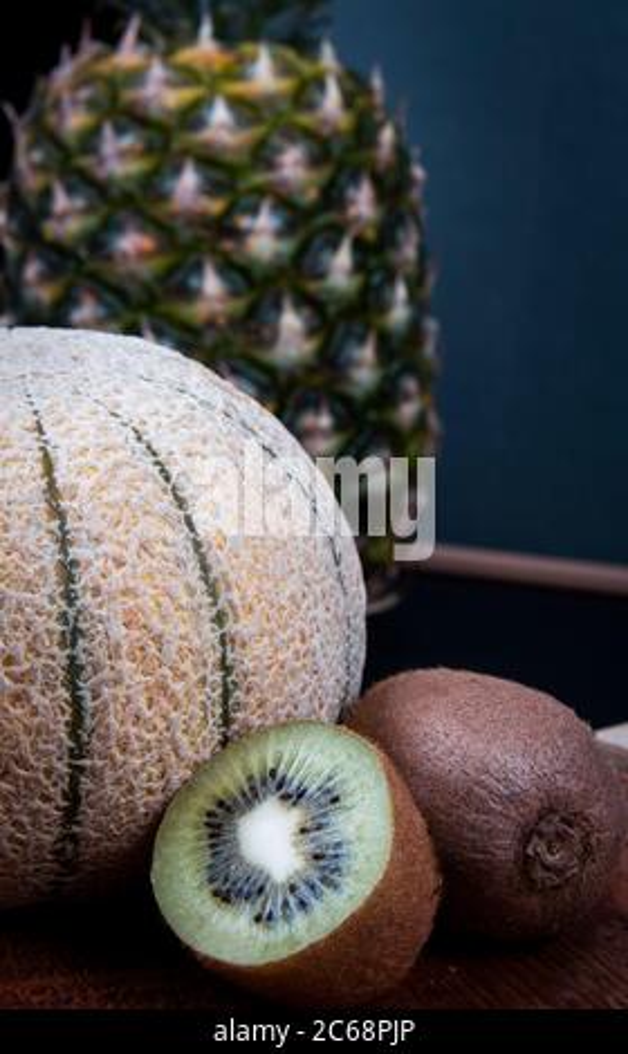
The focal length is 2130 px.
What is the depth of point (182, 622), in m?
0.44
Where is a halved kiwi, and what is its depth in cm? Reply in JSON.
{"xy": [299, 866], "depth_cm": 41.7}
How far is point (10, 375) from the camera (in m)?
0.46
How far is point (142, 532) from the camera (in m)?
0.44
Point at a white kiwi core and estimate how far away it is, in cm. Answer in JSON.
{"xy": [272, 839], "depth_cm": 42.4}
